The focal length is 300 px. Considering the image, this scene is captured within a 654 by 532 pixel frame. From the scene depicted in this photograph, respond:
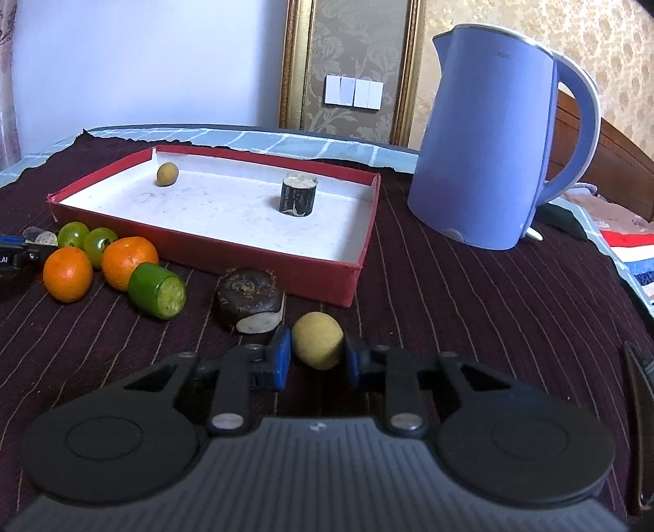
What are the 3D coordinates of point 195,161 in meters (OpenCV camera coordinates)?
(-0.164, -0.133, 0.370)

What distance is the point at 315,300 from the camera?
0.655ft

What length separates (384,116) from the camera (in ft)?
2.842

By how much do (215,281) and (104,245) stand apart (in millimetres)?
98

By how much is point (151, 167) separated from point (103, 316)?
283mm

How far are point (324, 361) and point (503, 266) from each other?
223 millimetres

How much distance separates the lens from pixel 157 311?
0.163 meters

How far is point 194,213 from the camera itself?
0.283 metres

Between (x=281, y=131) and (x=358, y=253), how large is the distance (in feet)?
1.527

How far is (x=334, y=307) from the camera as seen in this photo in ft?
0.647

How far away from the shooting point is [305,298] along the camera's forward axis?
202 millimetres

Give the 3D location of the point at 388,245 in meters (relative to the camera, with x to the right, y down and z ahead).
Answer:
(0.064, -0.013, 0.271)

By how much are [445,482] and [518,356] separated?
0.565 ft

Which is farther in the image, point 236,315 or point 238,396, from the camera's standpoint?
point 236,315

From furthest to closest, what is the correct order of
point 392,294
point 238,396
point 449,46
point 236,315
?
point 449,46 > point 392,294 > point 236,315 > point 238,396

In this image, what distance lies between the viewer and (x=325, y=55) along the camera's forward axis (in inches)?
29.51

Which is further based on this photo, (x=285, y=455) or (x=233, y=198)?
(x=233, y=198)

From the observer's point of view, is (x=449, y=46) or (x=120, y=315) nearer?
(x=120, y=315)

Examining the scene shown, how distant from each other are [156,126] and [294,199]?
655 millimetres

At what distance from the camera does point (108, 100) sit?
822mm

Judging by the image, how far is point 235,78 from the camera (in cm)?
85.0

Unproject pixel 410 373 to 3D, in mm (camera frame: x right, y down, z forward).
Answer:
(26, 31, 78)

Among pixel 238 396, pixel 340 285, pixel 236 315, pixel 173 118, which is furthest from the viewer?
pixel 173 118
